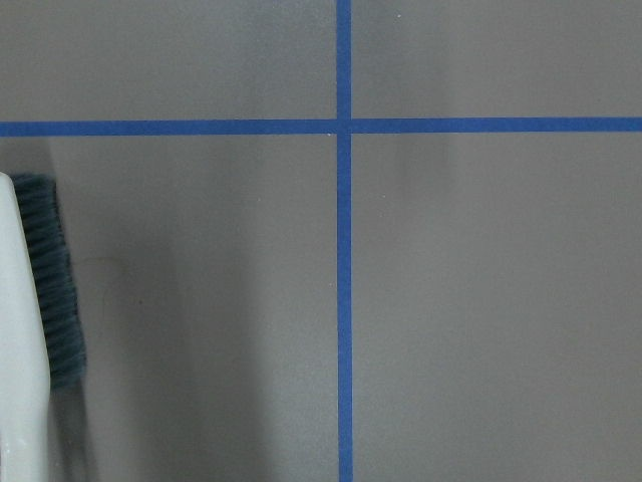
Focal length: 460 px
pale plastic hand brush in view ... YES
